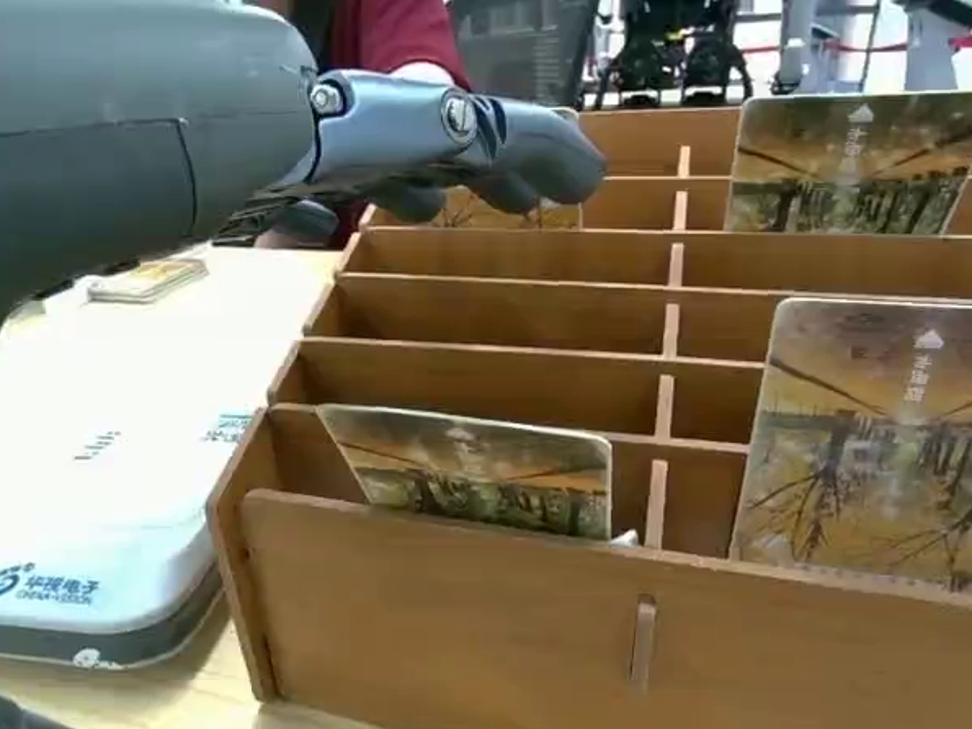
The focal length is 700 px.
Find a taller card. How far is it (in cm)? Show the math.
Pixel: (850, 162)
Endpoints: (861, 233), (863, 96)
Size in the image = √((863 - 861)² + (233 - 96)²) = 137 px
Actual size ≈ 3.5 cm
Distance from the camera = focal length · actual size / size in the image = 700 · 3.5 / 137 = 17.9 cm
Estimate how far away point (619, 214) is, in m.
0.21
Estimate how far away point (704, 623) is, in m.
0.13
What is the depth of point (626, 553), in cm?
12.7
